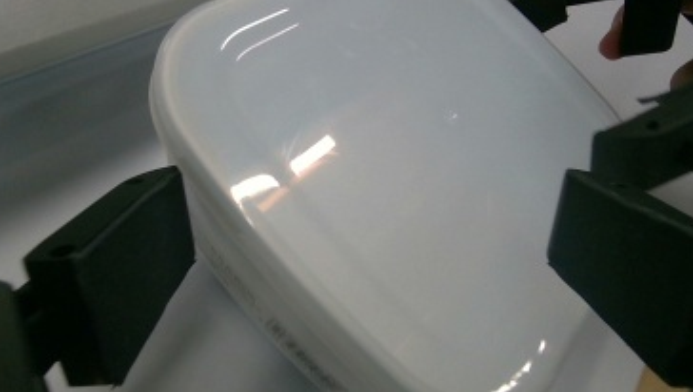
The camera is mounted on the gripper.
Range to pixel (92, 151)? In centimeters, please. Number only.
13.5
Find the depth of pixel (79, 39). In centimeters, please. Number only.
13.7
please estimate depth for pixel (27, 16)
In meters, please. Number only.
0.130
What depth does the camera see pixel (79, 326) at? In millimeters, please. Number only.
64
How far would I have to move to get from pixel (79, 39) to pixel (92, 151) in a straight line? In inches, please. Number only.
1.5
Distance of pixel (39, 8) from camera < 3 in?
Nope.
